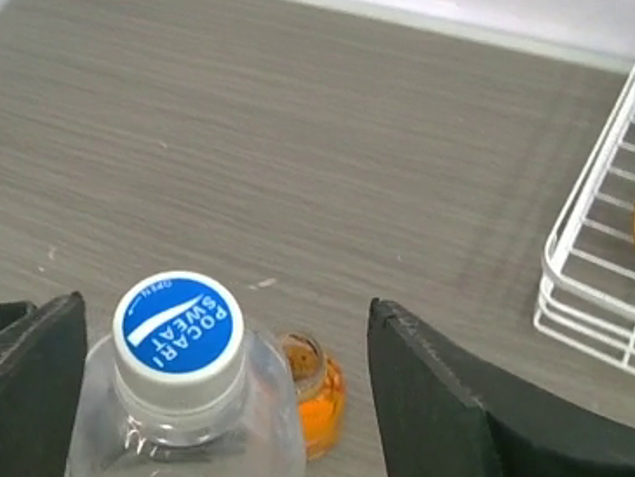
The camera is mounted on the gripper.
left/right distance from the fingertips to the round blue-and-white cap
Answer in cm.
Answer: left by 1.0 centimetres
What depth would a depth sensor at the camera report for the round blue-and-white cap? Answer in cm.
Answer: 15.0 centimetres
